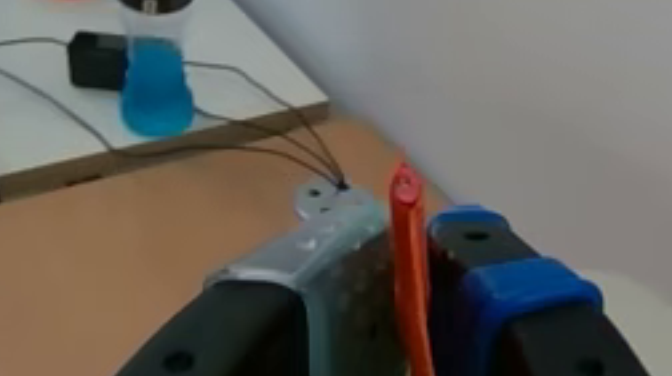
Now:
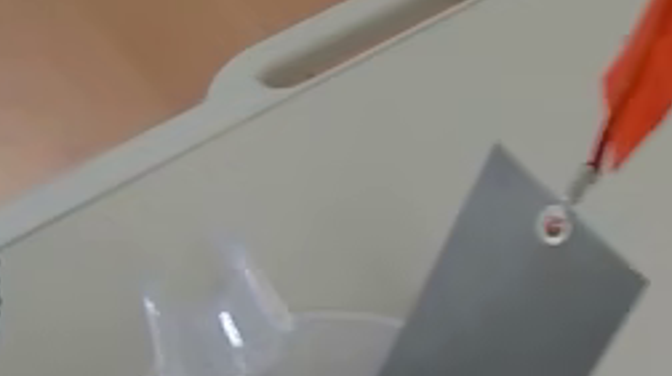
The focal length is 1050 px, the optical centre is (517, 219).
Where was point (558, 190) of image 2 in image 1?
out of view
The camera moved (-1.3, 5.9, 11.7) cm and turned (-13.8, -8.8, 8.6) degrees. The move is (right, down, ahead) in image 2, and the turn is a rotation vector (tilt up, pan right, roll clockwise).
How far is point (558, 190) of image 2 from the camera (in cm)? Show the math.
Same point in image 1: out of view, so can't triangulate
Depth ≈ 35.9 cm
